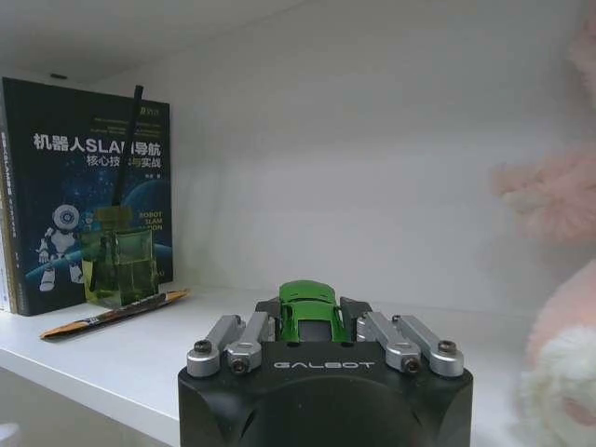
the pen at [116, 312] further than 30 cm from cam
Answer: Yes.
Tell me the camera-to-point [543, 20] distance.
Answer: 28.4 cm or so.
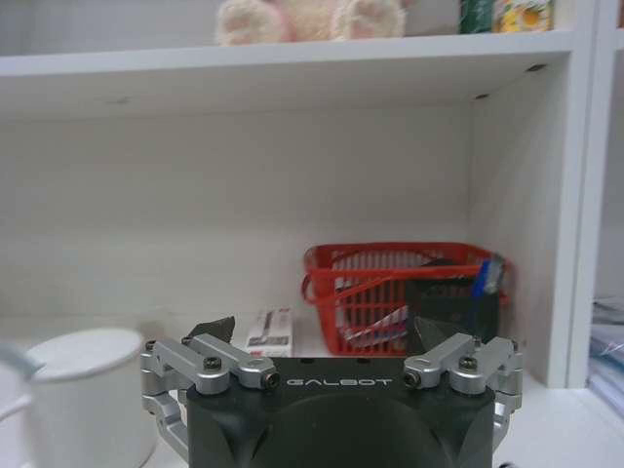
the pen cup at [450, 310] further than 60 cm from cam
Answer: No.
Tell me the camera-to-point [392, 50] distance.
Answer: 34.8 cm or so.
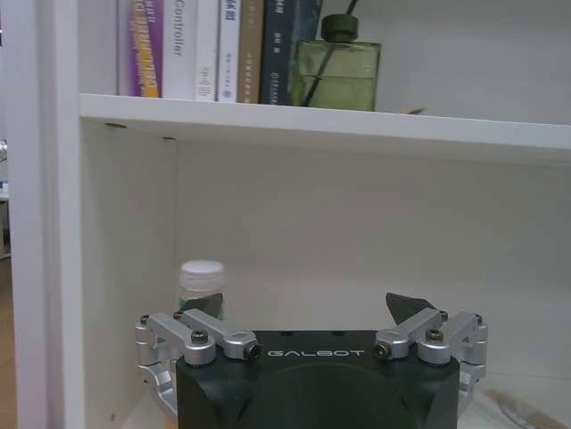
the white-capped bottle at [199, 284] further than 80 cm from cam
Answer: No.
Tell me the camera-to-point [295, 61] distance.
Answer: 37.5 cm or so.
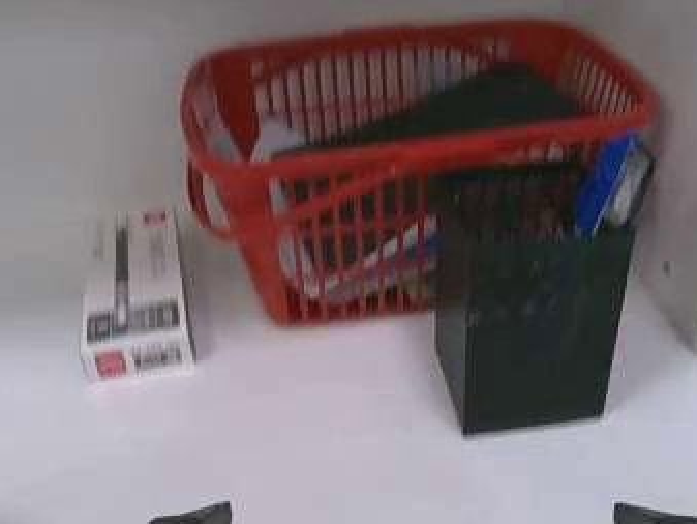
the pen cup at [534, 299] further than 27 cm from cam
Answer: Yes.
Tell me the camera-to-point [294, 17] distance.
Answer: 54.4 cm or so.
